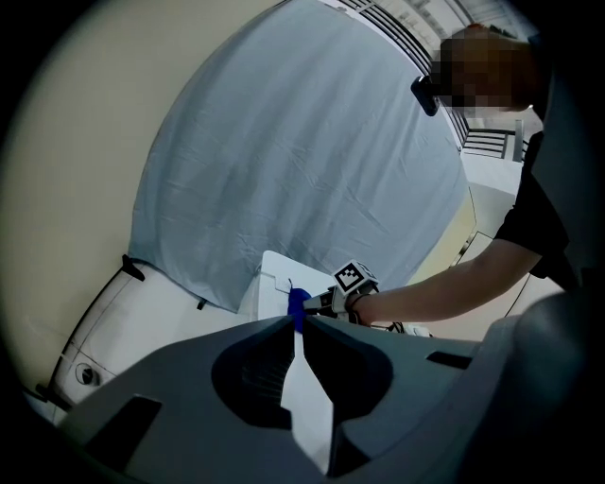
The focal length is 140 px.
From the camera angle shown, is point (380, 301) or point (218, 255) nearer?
point (380, 301)

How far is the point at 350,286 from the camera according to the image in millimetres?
289

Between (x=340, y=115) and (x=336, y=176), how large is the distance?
272 mm

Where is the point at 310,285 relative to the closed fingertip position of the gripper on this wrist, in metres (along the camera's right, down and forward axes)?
(0.019, 0.118, 0.407)

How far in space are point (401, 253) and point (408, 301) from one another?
0.906 metres

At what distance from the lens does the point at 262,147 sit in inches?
19.55

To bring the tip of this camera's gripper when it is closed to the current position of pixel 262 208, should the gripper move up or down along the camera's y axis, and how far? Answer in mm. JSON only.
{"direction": "up", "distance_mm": 189}

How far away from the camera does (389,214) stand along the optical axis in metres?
0.743

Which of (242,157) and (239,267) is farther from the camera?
(239,267)

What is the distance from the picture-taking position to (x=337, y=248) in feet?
2.464

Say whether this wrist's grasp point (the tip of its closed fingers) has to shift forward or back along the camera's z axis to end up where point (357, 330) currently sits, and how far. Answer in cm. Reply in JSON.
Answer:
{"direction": "back", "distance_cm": 3.5}

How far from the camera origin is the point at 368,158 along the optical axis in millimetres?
580

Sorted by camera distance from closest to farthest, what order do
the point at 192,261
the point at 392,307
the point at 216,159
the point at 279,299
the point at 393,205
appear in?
the point at 392,307 → the point at 279,299 → the point at 216,159 → the point at 192,261 → the point at 393,205

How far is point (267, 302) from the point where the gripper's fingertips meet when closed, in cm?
27.4

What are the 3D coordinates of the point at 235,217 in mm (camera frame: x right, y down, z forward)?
(-293, -97, 582)

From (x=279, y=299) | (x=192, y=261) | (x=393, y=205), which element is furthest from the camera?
(x=393, y=205)

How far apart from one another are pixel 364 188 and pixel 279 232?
45.9 centimetres

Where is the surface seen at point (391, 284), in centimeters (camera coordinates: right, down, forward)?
(76.4, 38.1, 108.9)

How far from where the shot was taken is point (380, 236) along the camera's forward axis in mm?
799

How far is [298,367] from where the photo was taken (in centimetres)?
23.5

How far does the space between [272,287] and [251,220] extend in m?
0.331

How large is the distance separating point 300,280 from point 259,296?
0.641ft

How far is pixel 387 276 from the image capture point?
1012 millimetres

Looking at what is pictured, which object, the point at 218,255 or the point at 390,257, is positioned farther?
the point at 390,257

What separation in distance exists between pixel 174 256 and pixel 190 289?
0.202 meters

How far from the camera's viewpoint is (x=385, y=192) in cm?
67.5

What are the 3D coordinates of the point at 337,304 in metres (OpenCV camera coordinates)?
(0.074, 0.144, 0.295)
